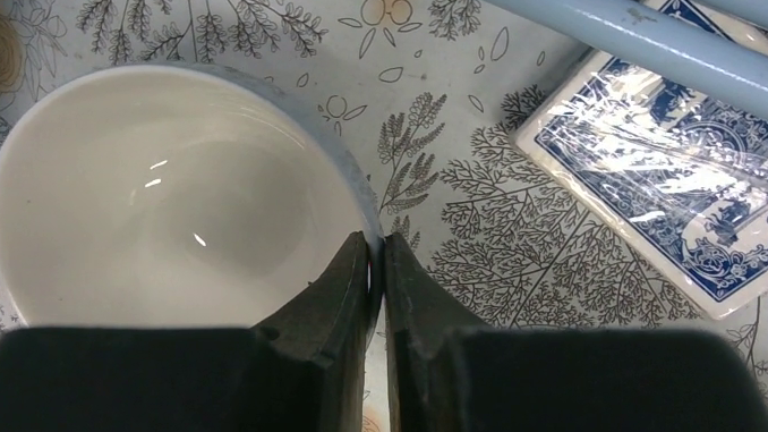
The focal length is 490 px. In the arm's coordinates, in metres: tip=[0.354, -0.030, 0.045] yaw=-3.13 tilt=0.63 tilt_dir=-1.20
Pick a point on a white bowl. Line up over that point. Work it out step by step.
White bowl: at (176, 206)
Going straight down, the gripper lands at: (406, 200)
Offset right in the image: about -0.082 m
Offset up in the image: about 0.000 m
Image right, in the arm's axes = (cos(yaw), sin(yaw)) = (cos(-3.13), sin(-3.13)) = (-1.000, -0.012)
Image up, in the arm's axes = (-sin(yaw), cos(yaw)) = (0.012, -1.000)
Move = offset right * image right + offset up * image up = -0.082 * (-1.000, -0.012) + 0.000 * (0.012, -1.000) = (0.082, 0.001) m
Goal = tip + move = (0.354, -0.030) + (0.082, 0.001) = (0.436, -0.029) m
Distance to move = sqrt(0.082^2 + 0.001^2) = 0.082 m
Already lined up (within 0.02 m)? 0.082 >= 0.02, so no
